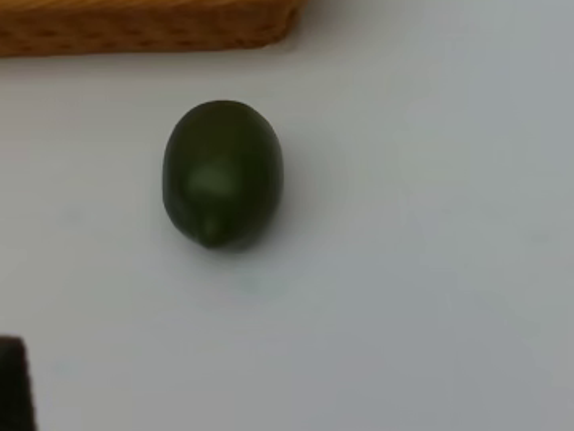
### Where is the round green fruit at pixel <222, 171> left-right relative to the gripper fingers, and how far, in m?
left 0.052 m

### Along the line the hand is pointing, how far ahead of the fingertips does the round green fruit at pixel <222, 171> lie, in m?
0.279 m

